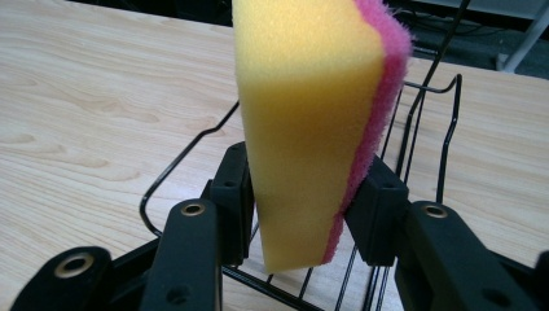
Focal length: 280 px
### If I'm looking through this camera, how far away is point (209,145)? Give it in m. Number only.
0.241

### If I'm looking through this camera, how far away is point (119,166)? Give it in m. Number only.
0.230

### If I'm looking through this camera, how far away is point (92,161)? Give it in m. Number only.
0.234

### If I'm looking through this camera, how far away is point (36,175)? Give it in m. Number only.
0.228

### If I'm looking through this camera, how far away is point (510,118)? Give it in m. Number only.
0.250

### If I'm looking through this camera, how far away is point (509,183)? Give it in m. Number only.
0.209

